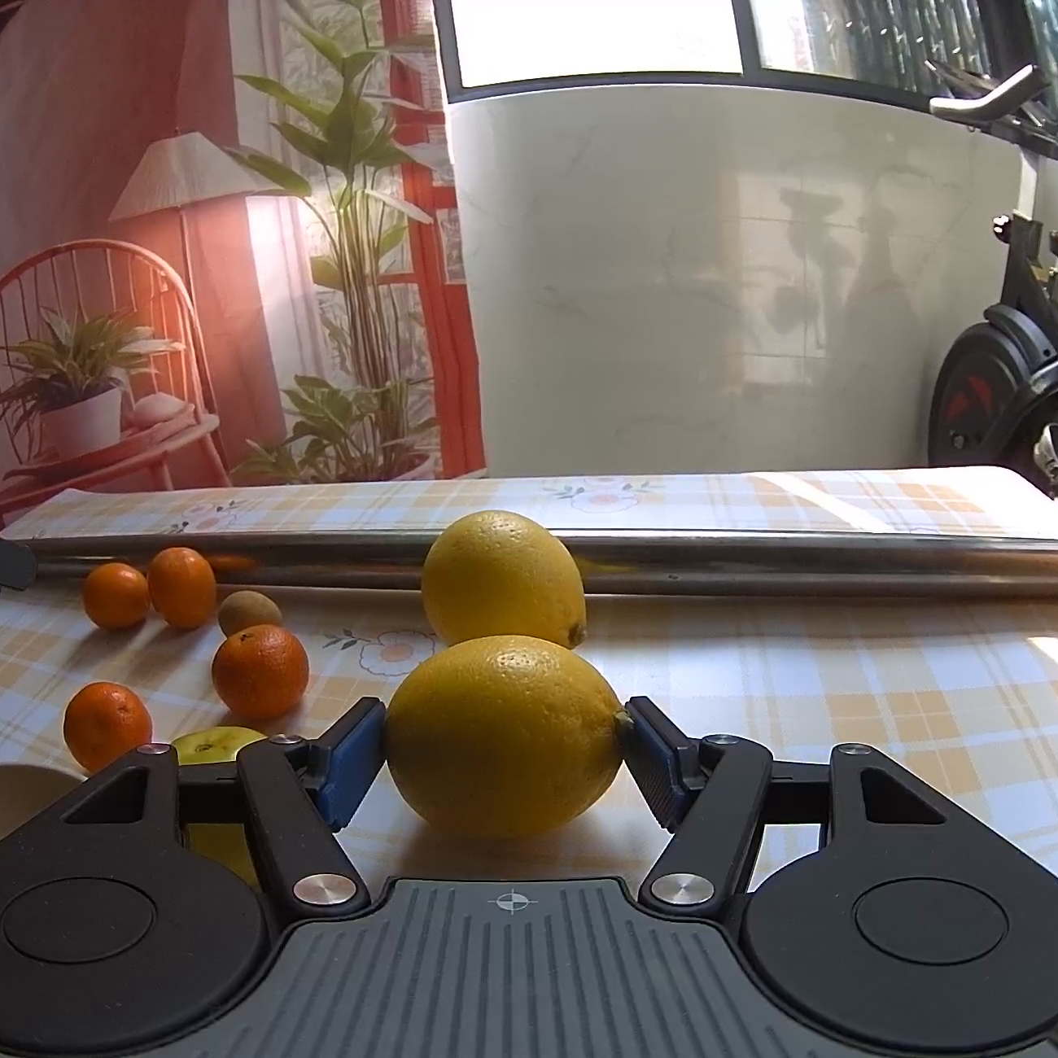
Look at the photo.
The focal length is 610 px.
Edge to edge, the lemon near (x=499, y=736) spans 4.9 cm.
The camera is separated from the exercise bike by 69.0 cm.
